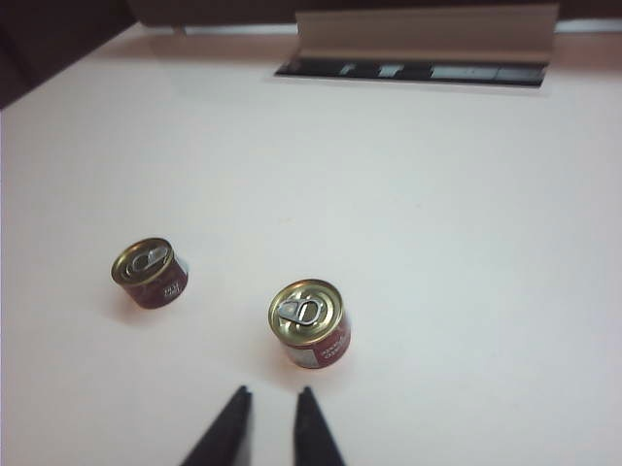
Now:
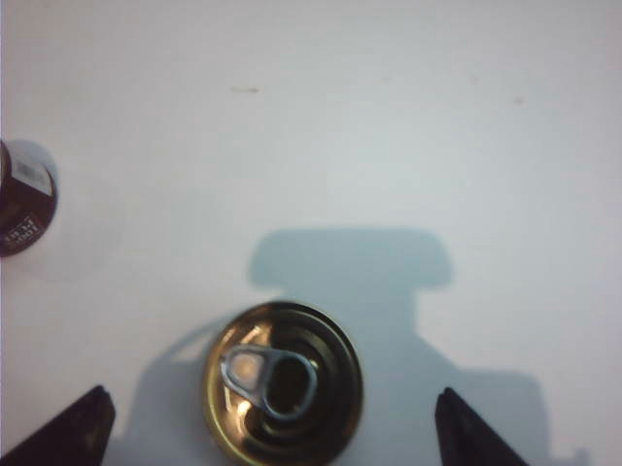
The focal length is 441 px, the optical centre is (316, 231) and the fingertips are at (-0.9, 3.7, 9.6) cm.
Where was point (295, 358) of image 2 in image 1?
[312, 301]
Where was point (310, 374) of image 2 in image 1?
[318, 306]
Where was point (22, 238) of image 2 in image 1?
[172, 292]
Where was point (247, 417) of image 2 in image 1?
[289, 327]
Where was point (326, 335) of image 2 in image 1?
[327, 293]
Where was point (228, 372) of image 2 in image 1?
[280, 310]
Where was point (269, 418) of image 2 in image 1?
[300, 326]
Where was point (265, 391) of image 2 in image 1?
[297, 314]
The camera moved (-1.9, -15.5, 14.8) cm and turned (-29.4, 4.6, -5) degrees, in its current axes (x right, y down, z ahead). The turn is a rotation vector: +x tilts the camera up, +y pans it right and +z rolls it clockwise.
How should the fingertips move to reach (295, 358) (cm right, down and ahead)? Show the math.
Same point in image 1: (312, 301)
Lens distortion: small
Corrected for the turn = (312, 301) rotated by (29.4, -4.6, 5) degrees = (279, 65)
Parallax in y = 65 - 358 = -293 px
Pixels from centre = 65 - 231 = -166 px
Depth = (focal length * move down - pixels from centre * move ahead) / parallax = (441 * (-15.5) - (-166) * 14.8) / (-293) = (-6835.5 - (-2456.8)) / (-293) = -4378.7 / (-293) = 14.9 cm
Right of the camera = (x - centre x) * depth / focal length = (295 - 316) * 14.9 / 441 = -0.7 cm
Down from the camera = (y - centre y) * depth / focal length = (358 - 231) * 14.9 / 441 = 4.3 cm
From the fingertips = (right, down, depth) - fingertips = (-0.7, 4.3, 14.9) - (-0.9, 3.7, 9.6) = (0.2, 0.6, 5.3) cm
Would closing now pinch that exact spot? no
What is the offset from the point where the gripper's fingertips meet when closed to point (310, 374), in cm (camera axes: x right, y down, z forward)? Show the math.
Same point in image 1: (318, 306)
Lens distortion: small
Corrected for the turn = (318, 306) rotated by (29.4, -4.6, 5) degrees = (285, 71)
Parallax in y = 71 - 374 = -303 px
Pixels from centre = 71 - 231 = -160 px
Depth = (focal length * move down - pixels from centre * move ahead) / parallax = (441 * (-15.5) - (-160) * 14.8) / (-303) = (-6835.5 - (-2368)) / (-303) = -4467.5 / (-303) = 14.7 cm
Right of the camera = (x - centre x) * depth / focal length = (310 - 316) * 14.7 / 441 = -0.2 cm
Down from the camera = (y - centre y) * depth / focal length = (374 - 231) * 14.7 / 441 = 4.8 cm
From the fingertips = (right, down, depth) - fingertips = (-0.2, 4.8, 14.7) - (-0.9, 3.7, 9.6) = (0.7, 1.1, 5.1) cm
Would closing now pinch that exact spot? no
